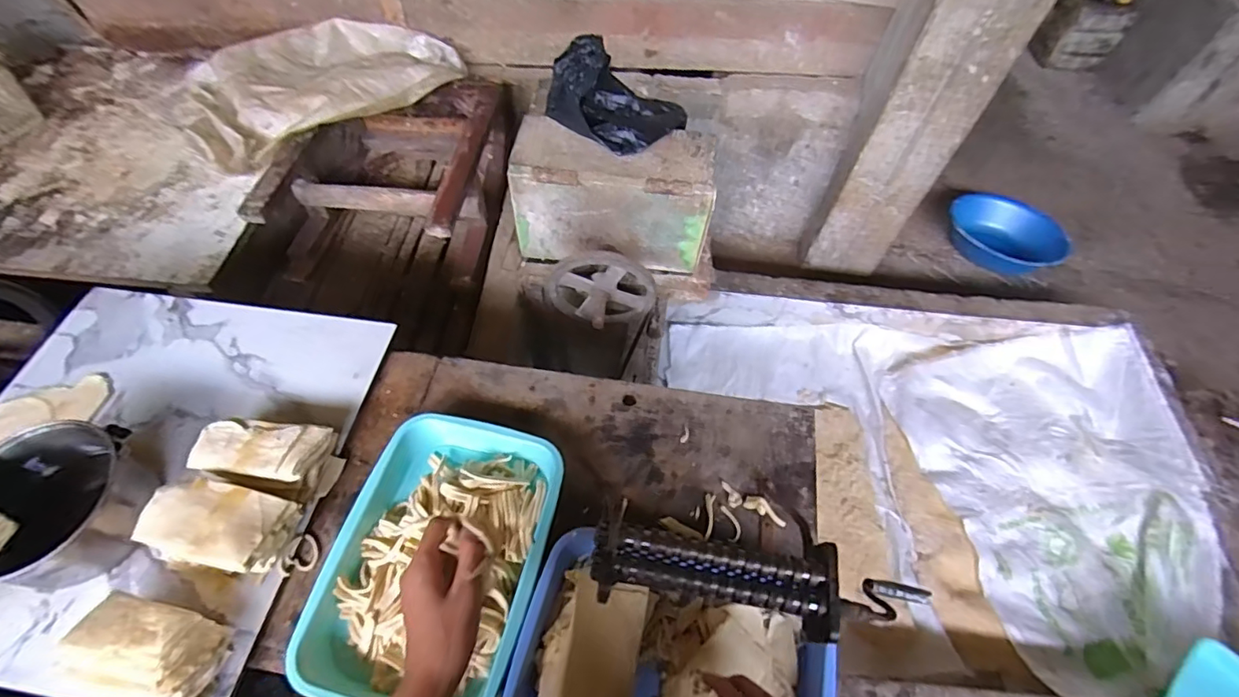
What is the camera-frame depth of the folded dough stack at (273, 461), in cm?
64.9
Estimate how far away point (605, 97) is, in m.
0.885
